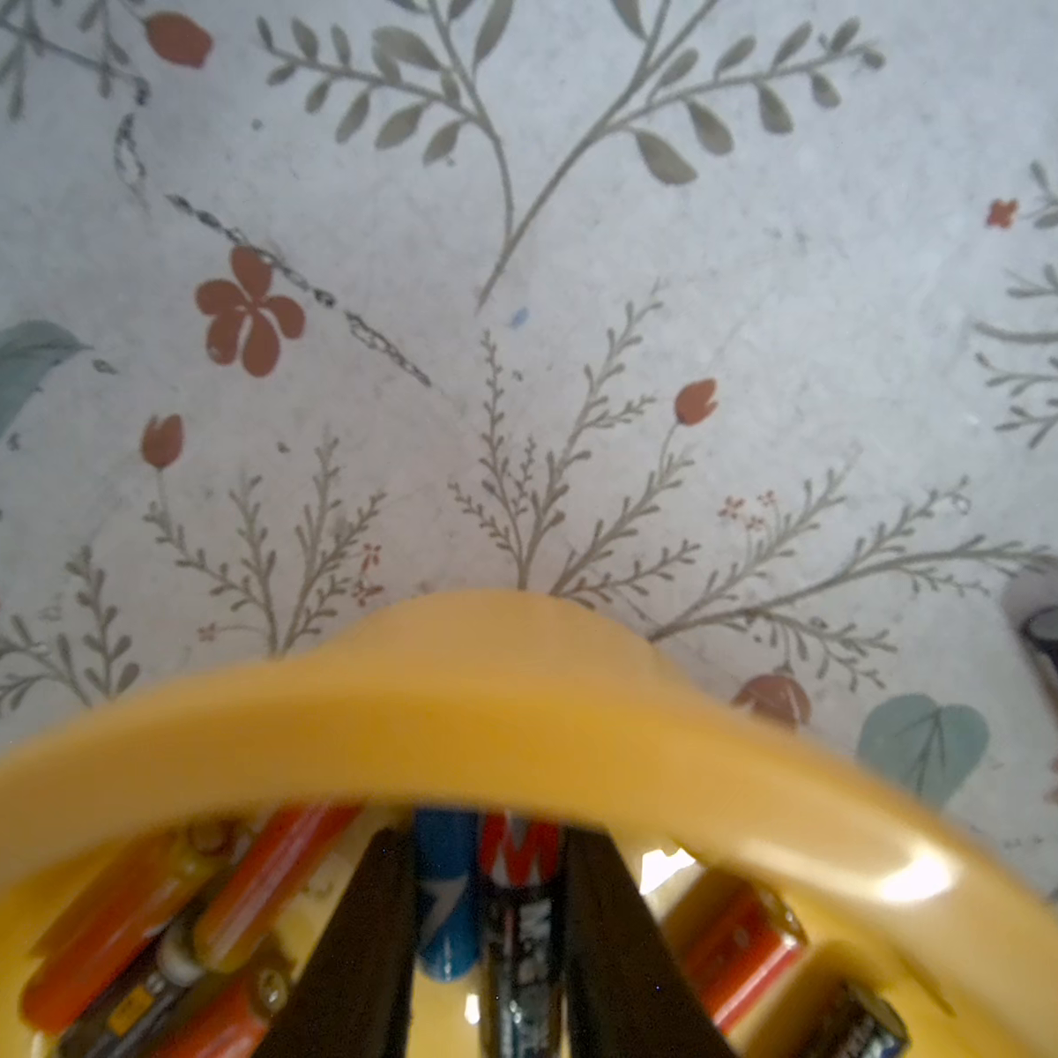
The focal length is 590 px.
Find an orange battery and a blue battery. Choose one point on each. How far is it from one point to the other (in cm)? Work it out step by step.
Orange battery: pixel (130, 901), depth ~ 9.7 cm
Blue battery: pixel (449, 831), depth ~ 8.7 cm
Difference in the image plane ~ 5.5 cm
Depth difference = 9.7 - 8.7 = 1.0 cm
Total distance = sqrt(difference in the image plane**2 + depth difference**2) = sqrt(5.5**2 + 1.0**2) = 5.6 cm
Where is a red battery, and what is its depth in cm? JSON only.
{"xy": [742, 953], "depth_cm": 9.4}
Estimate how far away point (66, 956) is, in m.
0.10
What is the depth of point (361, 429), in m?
0.09
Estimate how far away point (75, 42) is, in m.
0.09
